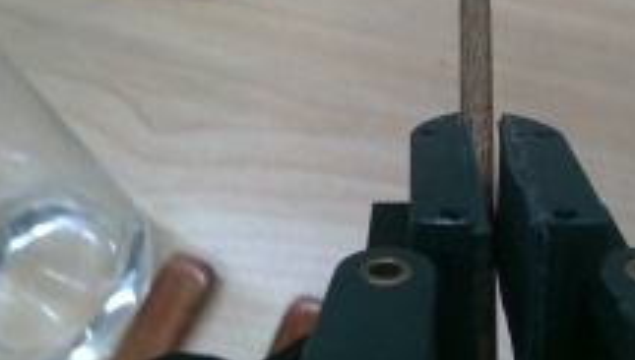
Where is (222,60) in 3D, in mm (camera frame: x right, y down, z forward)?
(-33, -44, 238)

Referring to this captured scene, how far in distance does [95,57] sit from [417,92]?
0.404ft

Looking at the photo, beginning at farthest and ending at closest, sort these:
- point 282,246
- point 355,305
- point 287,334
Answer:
1. point 282,246
2. point 287,334
3. point 355,305

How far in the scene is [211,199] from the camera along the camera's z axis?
0.210 meters

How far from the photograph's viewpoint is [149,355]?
0.184m

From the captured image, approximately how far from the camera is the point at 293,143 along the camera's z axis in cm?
21.3

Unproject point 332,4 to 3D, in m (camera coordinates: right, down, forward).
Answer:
(0.006, -0.066, 0.240)

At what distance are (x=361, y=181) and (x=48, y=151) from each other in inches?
3.40

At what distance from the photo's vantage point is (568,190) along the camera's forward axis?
0.251 feet

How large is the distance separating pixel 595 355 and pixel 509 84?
14.6cm

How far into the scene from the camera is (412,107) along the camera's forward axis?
8.23 inches

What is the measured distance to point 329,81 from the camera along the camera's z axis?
0.222m

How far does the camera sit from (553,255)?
71 millimetres

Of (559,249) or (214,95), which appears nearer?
(559,249)

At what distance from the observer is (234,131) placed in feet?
0.724

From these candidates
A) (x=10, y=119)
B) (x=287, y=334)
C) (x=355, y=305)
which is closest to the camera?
(x=355, y=305)

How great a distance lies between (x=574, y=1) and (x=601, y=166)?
68mm

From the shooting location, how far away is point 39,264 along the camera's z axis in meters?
0.207

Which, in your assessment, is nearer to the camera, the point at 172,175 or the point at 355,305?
the point at 355,305

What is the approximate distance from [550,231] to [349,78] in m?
0.156

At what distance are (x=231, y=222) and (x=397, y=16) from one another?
3.70 inches

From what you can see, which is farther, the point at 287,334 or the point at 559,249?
the point at 287,334

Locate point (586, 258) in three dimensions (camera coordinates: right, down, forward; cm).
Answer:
(3.1, 0.9, 7.1)
